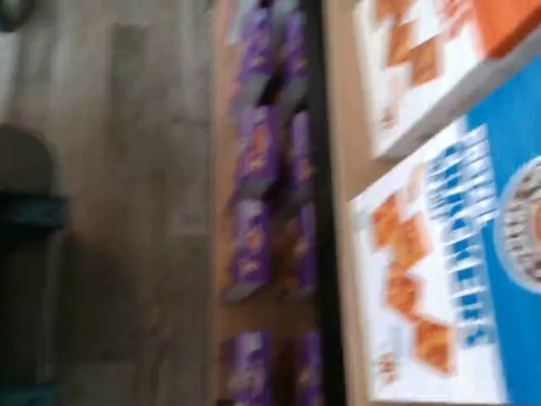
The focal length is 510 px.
Q: distance between the spot at x=368, y=123 and the spot at x=63, y=104 in cm?
Answer:
90.3 centimeters
Which of the spot at x=368, y=123 and the spot at x=63, y=104 is at the greater distance from the camera?
Answer:
the spot at x=63, y=104
Which of these is closer to the viewer: the spot at x=514, y=64 or the spot at x=133, y=216?
Answer:
the spot at x=514, y=64
I want to know how far the spot at x=364, y=130 is from the camera. (in cm)
Answer:
41.4 centimeters
Tell me how far into the scene the spot at x=289, y=336 sits, measured from the camera. (in cm)
Answer:
101.1 centimeters
How far from the camera would you say the spot at x=158, y=202 is in cm?
Answer:
110.7 centimeters
Quick check: how far is the spot at x=133, y=216 from the spot at x=364, y=130 in cm?
Answer:
77.2 centimeters
